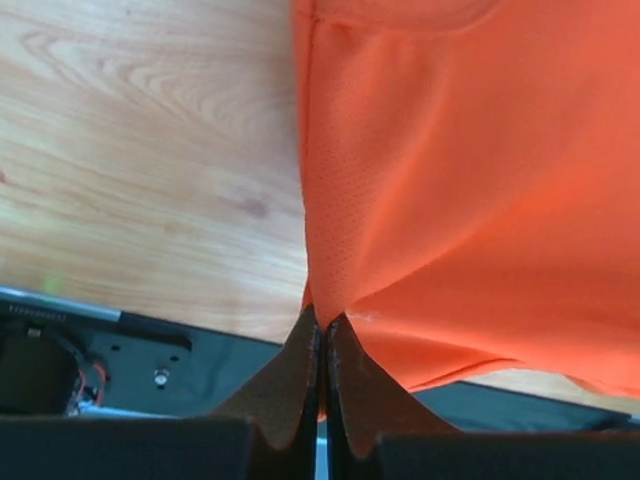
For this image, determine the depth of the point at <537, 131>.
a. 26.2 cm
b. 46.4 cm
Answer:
a. 26.2 cm
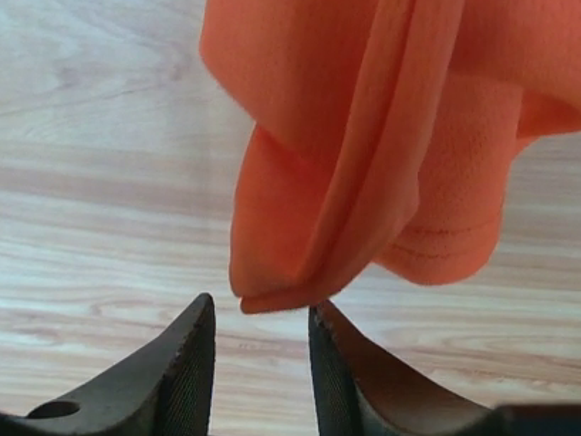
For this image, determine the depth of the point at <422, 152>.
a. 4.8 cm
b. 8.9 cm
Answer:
b. 8.9 cm
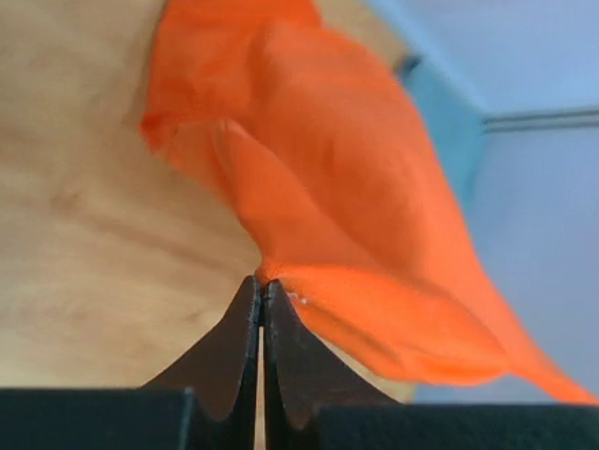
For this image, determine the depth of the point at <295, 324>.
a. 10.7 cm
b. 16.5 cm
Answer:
a. 10.7 cm
